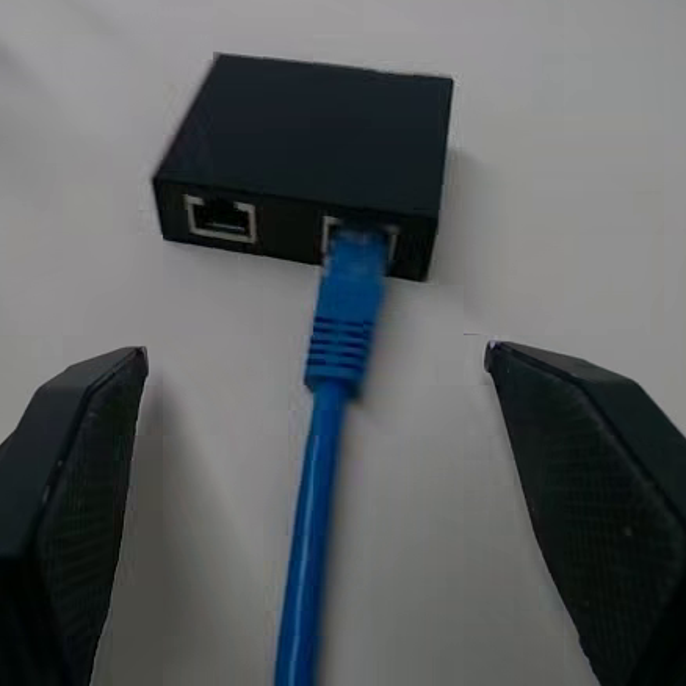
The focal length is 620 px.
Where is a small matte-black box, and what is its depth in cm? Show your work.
Location: (285, 152)
Edge pixels: (171, 145), (442, 180)
Apparent span = sqrt((442 - 171)**2 + (180 - 145)**2) = 273 px
Physical span ~ 5.4 cm
Depth = focal length * physical span / apparent span = 620 * 5.4 / 273 = 12.3 cm
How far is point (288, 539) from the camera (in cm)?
9.7
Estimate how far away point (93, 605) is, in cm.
7.1
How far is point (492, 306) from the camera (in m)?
0.126
